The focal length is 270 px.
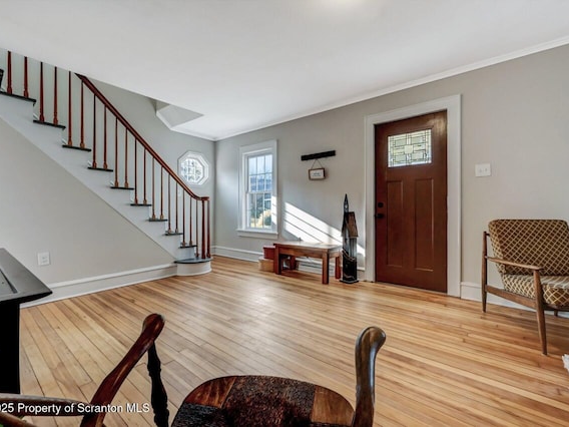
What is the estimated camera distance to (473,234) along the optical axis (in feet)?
9.34

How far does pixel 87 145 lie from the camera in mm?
4271

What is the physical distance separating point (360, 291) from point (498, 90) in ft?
8.55

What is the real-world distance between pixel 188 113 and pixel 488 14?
13.8 ft

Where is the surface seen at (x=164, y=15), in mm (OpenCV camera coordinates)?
(-932, -1553, 2198)

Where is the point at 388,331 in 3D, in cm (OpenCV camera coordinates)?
(85, 96, 219)

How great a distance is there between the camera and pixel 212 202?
606 cm

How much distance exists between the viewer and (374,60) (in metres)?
2.78

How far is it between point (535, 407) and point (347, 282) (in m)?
2.34

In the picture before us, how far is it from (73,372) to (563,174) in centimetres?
411

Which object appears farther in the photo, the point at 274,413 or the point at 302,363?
the point at 302,363

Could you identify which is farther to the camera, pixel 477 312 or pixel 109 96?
pixel 109 96

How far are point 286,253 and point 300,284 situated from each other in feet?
2.04

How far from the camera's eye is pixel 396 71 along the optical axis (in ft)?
9.83

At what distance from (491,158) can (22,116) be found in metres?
4.94

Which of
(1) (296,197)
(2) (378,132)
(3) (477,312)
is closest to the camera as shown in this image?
(3) (477,312)

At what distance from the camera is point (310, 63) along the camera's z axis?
287 centimetres

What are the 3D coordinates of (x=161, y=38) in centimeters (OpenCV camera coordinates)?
(-109, -156, 250)

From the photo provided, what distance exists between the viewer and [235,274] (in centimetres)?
422

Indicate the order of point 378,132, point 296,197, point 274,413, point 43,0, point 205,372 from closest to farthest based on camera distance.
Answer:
1. point 274,413
2. point 205,372
3. point 43,0
4. point 378,132
5. point 296,197

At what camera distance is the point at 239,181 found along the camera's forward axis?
18.1 feet

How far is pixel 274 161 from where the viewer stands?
4.84 metres
